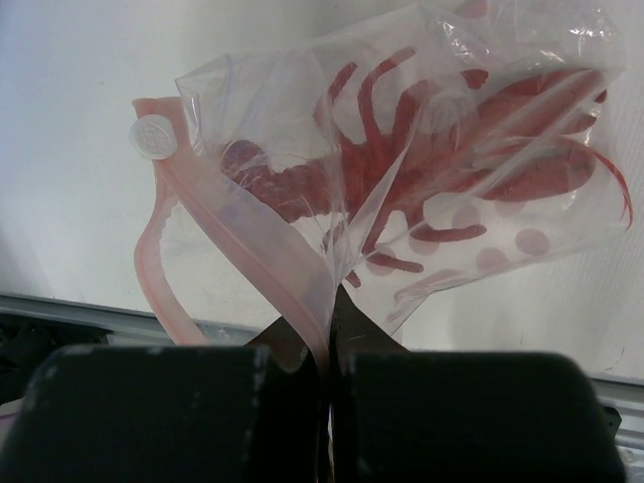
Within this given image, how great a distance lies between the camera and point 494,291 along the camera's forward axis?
0.38m

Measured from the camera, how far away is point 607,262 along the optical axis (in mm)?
344

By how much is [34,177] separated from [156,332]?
0.23m

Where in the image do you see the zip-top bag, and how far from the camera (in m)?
[443,171], 0.316 m

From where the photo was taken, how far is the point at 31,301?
1.770ft

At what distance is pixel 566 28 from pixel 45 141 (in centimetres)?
50.9

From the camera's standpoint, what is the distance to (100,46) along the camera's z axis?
1.222 ft

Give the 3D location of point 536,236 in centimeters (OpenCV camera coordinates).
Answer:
(19.3, -0.4, 34.3)

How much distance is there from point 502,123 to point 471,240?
10.4cm

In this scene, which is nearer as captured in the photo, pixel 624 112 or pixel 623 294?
pixel 624 112

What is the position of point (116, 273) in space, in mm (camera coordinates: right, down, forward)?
(-256, 40, 485)

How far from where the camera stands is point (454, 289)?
388mm

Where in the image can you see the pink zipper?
[242, 242]

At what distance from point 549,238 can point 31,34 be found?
0.53 meters

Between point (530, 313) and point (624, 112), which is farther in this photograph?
point (530, 313)

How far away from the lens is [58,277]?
1.672ft

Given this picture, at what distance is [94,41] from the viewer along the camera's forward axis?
37.2 cm

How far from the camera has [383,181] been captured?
320 millimetres
